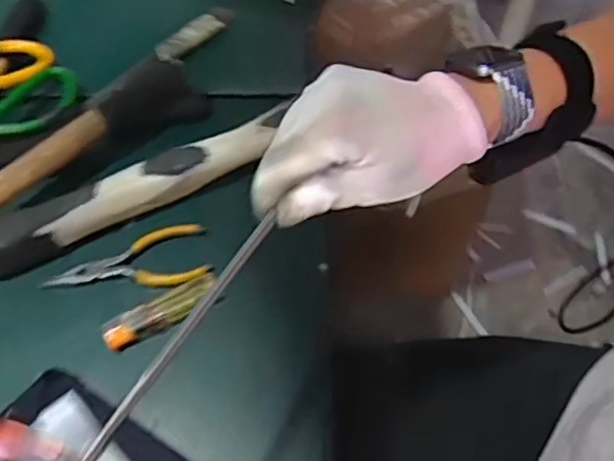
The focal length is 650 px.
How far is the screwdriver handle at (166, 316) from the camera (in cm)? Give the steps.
Opposite edges: (102, 336), (216, 280)
Actual size across the view ≈ 9.1 cm
Apparent size = √((216 − 102)² + (336 − 280)²) = 127 px
Distance = focal length × actual size / apparent size = 650 × 9.1 / 127 = 46.6 cm
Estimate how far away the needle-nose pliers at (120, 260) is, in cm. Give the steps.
Opposite edges: (42, 286), (204, 229)
Actual size across the view ≈ 12.9 cm
Apparent size = √((204 − 42)² + (286 − 229)²) = 172 px
Distance = focal length × actual size / apparent size = 650 × 12.9 / 172 = 48.8 cm
